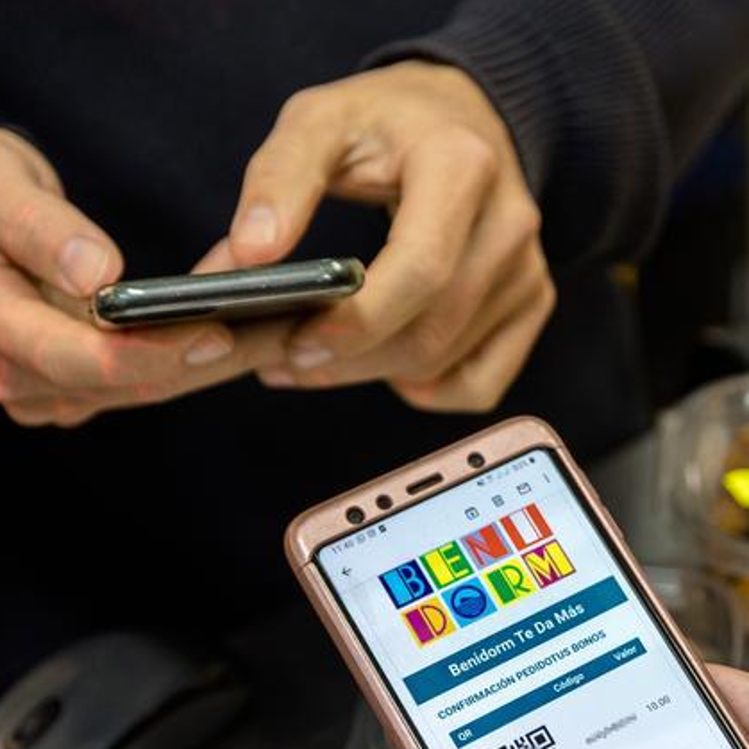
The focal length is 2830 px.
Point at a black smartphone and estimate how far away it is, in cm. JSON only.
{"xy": [229, 294], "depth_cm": 84.8}
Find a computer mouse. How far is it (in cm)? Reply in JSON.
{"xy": [95, 726], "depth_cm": 97.0}
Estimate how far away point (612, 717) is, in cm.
82.2
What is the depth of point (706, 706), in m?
0.829
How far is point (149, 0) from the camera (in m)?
0.998
